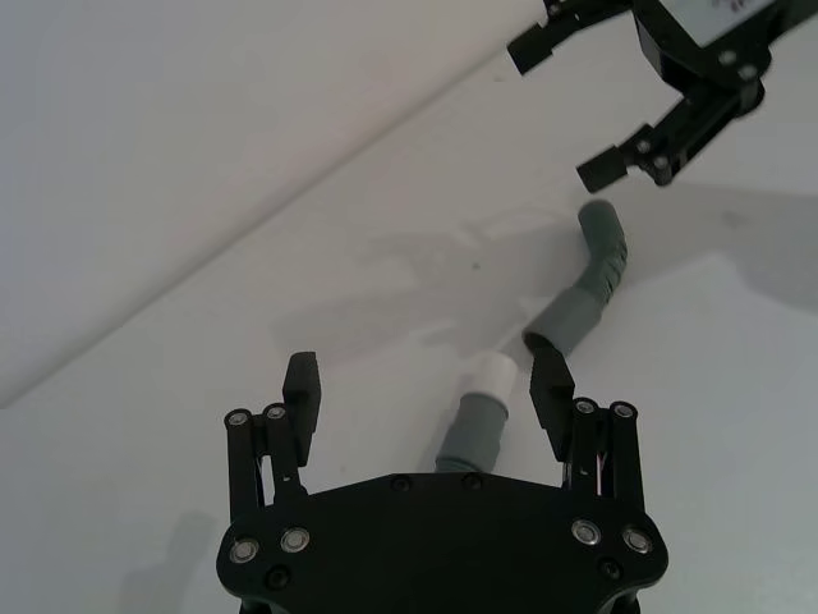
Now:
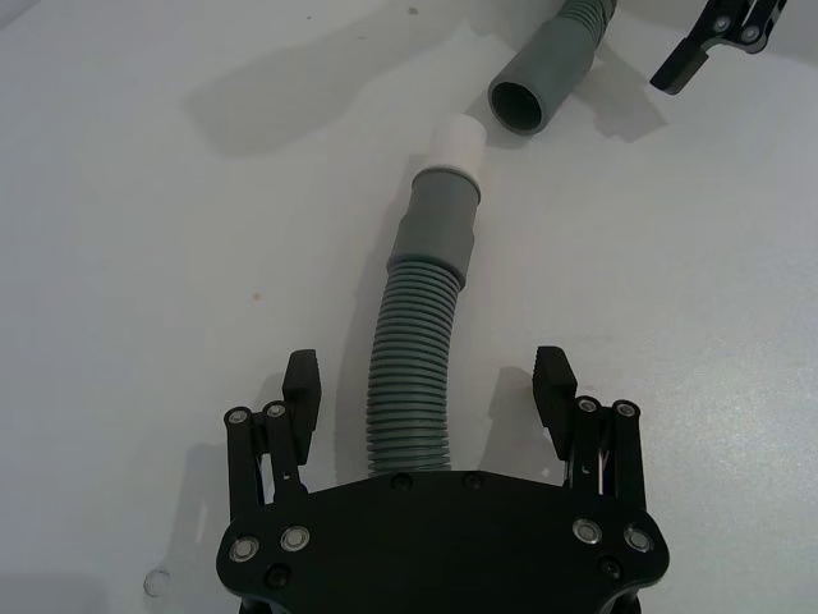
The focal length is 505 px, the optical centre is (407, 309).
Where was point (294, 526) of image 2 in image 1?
on the gripper
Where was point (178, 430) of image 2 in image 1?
hidden
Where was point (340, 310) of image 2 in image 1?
hidden
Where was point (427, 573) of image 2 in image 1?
on the gripper
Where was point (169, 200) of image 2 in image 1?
hidden
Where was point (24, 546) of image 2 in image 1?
out of view
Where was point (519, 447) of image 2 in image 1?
out of view
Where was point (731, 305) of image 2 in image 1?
[727, 554]
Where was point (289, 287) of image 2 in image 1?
hidden
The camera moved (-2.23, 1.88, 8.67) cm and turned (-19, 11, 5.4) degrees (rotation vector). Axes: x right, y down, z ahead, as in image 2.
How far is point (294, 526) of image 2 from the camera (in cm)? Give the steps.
Same point in image 1: it moves with the camera, so can't triangulate
Depth by eye ≈ 10.6 cm
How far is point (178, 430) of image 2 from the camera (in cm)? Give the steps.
Same point in image 1: hidden, so can't triangulate
Depth by eye ≈ 17.1 cm
